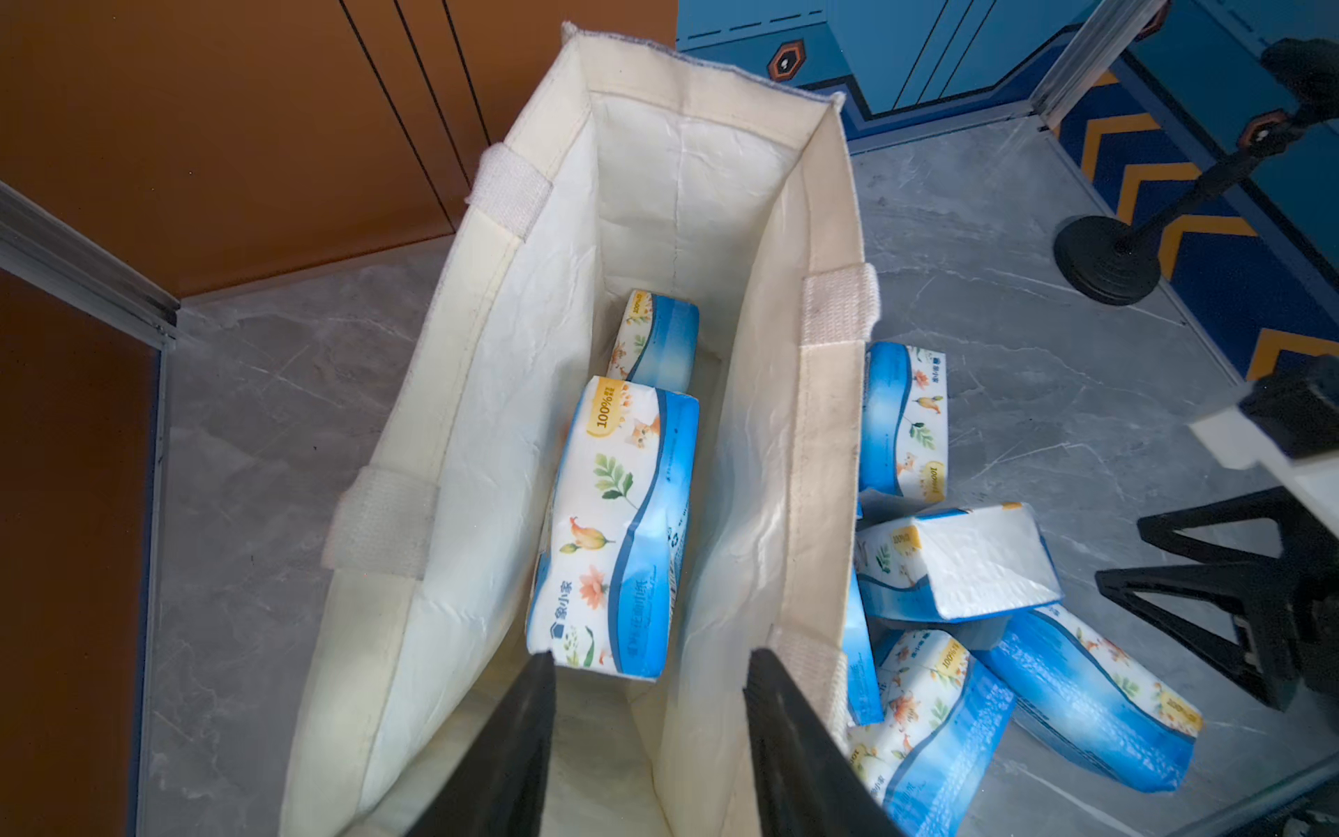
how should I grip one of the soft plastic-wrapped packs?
Close gently across its narrow sides so you don't crush it or tear the wrap.
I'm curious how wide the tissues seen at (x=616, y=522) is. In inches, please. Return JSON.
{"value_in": 2.7}
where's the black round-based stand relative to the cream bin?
to the right of it, on the floor
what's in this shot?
A gripper's black fingers are over an open cream fabric bin holding blue and white tissue packs, with more packs on the grey floor beside it and another gripper at the right.
